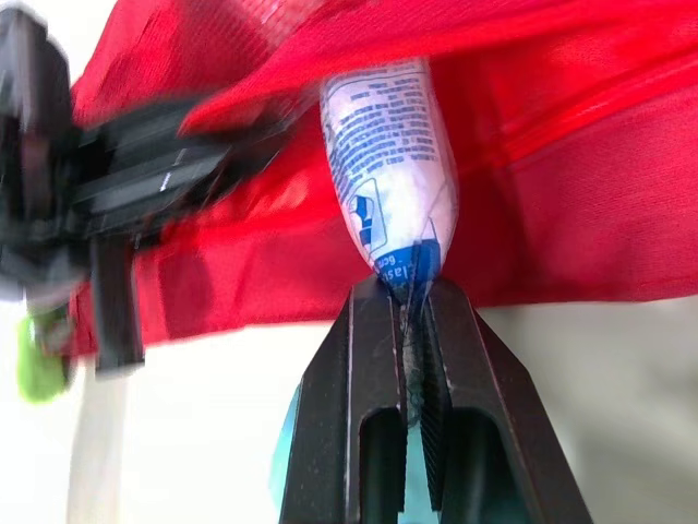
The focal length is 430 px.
<question>Find the depth of pixel x=357, y=301. Report lengths in inches. Round it. Just the number.</question>
<answer>3</answer>
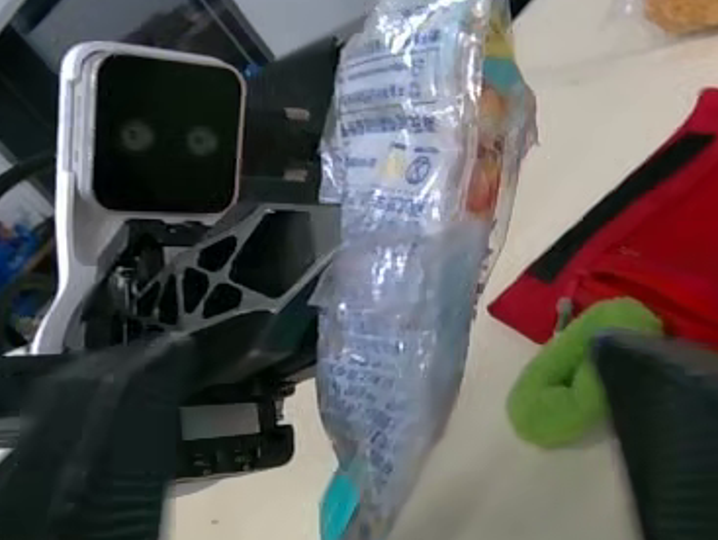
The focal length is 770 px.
<question>Find the depth of pixel x=544, y=327. Report lengths in inches. Round it. Just the number.</question>
<answer>16</answer>
